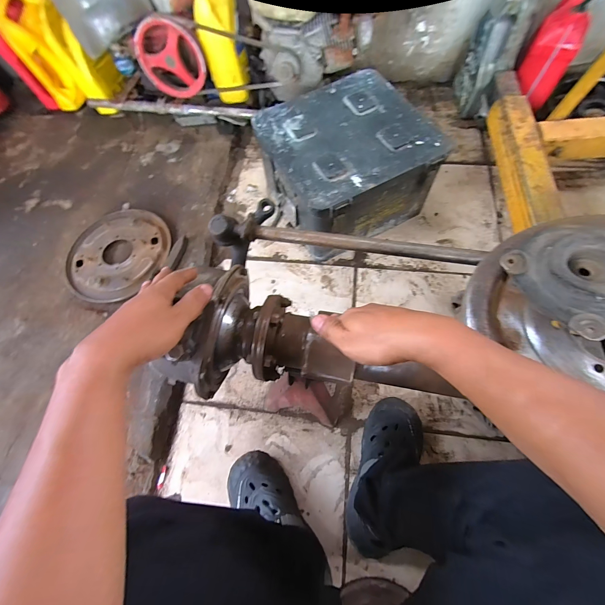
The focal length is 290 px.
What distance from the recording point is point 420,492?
0.410 m

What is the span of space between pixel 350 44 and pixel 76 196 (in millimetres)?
911

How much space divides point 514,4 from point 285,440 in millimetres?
1171

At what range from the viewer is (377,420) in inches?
23.50

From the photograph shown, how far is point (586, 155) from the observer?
2.438 ft

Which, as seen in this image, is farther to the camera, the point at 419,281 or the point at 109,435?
the point at 419,281

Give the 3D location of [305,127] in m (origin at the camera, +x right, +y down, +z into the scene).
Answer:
(0.008, -0.423, 0.694)

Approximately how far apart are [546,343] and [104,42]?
1.166m

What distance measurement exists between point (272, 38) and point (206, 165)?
0.381m

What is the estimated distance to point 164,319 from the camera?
0.272 metres

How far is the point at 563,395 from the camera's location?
0.191 meters

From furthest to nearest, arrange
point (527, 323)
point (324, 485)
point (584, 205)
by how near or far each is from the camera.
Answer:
point (584, 205) → point (324, 485) → point (527, 323)

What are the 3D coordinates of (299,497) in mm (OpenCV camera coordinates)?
(-6, 397, 583)

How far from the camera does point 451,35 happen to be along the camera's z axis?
0.886m

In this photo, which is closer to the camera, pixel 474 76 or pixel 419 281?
pixel 419 281

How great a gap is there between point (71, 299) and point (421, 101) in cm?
124.9

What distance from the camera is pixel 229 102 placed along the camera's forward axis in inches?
34.81

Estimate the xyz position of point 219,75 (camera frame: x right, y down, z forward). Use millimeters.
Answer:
(-237, -646, 818)

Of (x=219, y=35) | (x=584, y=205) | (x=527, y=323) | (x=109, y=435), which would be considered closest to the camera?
(x=109, y=435)

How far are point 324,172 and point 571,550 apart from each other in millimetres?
657

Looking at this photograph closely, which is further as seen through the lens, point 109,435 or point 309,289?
point 309,289

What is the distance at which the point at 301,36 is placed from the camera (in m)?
0.752

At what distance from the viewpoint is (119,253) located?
2.699ft
